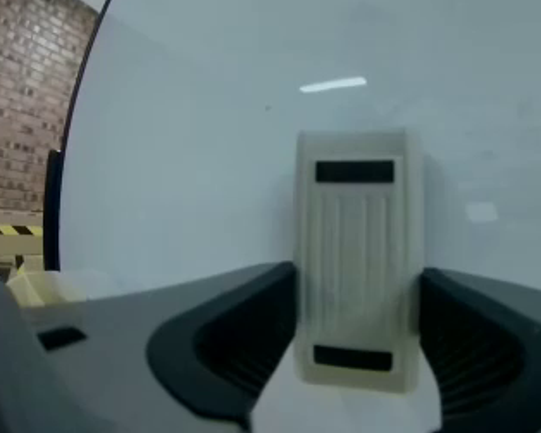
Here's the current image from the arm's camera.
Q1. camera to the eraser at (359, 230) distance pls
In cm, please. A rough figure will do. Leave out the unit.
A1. 9

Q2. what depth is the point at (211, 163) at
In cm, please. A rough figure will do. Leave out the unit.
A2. 19

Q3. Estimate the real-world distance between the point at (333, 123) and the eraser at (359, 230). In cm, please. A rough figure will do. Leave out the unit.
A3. 7

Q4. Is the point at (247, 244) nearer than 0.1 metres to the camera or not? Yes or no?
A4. No.

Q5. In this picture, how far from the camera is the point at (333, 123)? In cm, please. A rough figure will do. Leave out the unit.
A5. 14

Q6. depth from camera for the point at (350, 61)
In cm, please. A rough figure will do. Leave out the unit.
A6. 13

